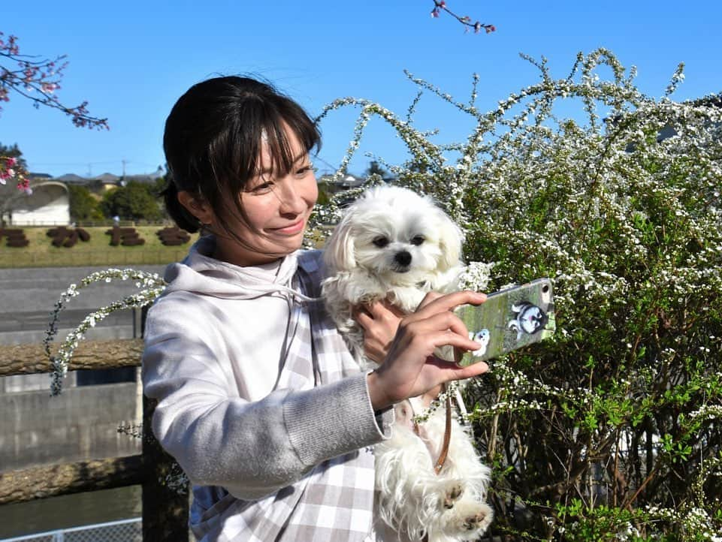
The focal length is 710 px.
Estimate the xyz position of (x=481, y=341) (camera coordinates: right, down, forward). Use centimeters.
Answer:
(24, 14, 143)

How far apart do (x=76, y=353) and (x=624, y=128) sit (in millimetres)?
2568

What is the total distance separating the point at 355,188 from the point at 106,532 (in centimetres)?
421

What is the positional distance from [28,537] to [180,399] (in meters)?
4.63

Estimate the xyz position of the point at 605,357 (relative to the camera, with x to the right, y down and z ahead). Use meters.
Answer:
(0.92, 0.33, 2.68)

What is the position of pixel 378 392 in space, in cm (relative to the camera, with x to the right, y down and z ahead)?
(3, 20, 116)

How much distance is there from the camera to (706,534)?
220cm

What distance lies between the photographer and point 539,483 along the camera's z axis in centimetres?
301

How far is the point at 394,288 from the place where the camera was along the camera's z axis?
2.12 meters

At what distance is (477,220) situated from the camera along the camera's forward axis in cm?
293

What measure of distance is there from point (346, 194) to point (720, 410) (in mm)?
1645

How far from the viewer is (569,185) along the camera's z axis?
2.77 metres

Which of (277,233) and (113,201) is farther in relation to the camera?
(113,201)

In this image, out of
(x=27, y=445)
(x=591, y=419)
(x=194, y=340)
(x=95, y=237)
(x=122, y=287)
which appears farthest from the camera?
(x=95, y=237)

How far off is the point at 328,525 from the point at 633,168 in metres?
2.07

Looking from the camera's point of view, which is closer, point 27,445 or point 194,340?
point 194,340

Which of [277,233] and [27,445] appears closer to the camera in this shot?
[277,233]

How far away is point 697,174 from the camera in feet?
9.75

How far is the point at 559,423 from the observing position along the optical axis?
108 inches

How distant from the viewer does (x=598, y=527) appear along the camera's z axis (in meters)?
2.33

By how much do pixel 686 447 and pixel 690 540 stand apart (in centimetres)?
33

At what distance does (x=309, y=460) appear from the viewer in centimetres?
114

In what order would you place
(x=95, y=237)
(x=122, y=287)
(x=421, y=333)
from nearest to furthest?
(x=421, y=333), (x=122, y=287), (x=95, y=237)
